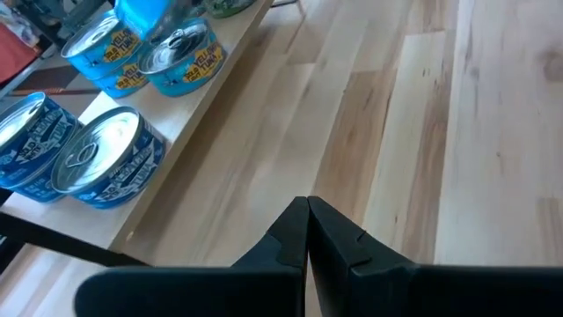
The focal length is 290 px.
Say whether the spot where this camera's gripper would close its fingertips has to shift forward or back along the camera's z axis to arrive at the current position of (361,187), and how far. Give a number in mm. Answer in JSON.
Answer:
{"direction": "forward", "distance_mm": 97}

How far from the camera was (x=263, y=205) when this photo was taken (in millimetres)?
230

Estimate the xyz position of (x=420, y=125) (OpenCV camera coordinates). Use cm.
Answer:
(10.4, -2.7, 21.7)

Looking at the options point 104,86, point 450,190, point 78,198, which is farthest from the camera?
point 104,86

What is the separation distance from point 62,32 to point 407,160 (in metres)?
4.049

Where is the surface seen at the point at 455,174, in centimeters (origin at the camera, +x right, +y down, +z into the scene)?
(11.3, 0.9, 18.6)

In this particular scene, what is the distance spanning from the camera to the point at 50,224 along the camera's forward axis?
24.9 centimetres

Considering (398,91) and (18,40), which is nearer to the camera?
(398,91)

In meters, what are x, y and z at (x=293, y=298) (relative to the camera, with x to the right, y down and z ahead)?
(0.001, 0.017, 0.036)

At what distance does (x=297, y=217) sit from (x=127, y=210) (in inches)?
7.24

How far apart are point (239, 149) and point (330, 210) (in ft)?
0.645

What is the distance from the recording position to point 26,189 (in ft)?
0.824

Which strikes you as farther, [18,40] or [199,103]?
[18,40]

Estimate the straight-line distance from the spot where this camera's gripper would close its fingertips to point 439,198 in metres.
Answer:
0.115

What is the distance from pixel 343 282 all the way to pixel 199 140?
27.3cm

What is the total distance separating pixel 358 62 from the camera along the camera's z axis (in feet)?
0.935

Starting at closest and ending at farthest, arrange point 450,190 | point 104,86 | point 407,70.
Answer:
point 450,190 < point 407,70 < point 104,86

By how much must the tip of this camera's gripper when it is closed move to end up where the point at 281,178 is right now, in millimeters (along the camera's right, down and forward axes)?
(-12, -5, 130)

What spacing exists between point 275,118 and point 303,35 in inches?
5.34

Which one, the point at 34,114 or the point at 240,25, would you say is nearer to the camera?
the point at 34,114

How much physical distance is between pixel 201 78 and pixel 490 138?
9.62 inches

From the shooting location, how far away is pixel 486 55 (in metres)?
0.230

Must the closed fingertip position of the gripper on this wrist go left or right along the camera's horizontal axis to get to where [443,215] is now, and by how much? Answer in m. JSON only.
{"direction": "right", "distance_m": 0.089}

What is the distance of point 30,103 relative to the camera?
0.256 meters

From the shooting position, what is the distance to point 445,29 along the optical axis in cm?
26.5

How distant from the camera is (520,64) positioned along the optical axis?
21.4cm

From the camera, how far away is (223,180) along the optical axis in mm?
262
